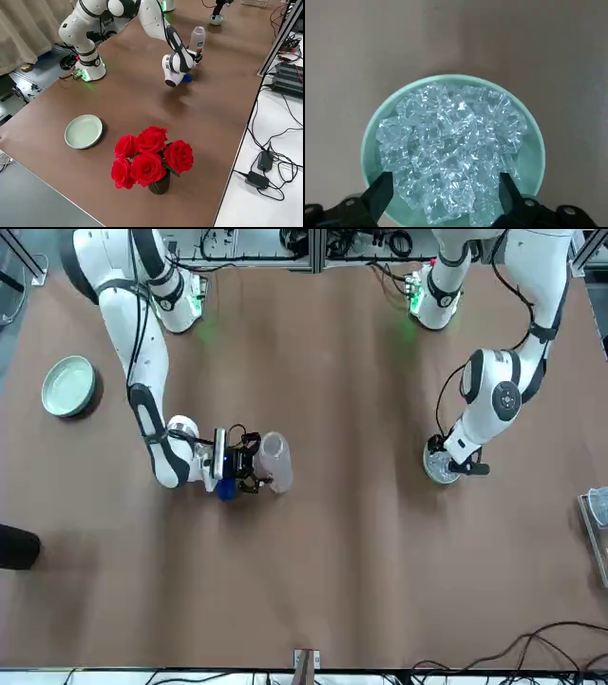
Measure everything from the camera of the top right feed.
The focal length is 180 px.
Right or left: which way to slide the gripper toward the round dish seen at (371, 141)?
It's left for the round dish seen at (371, 141).
What depth would a depth sensor at the camera report for the round dish seen at (371, 141)? Report lengths in centimetres.
Roughly 13.6 cm.
In the camera's picture, would you move the gripper up or down to point at the round dish seen at (371, 141)?
Shift up.
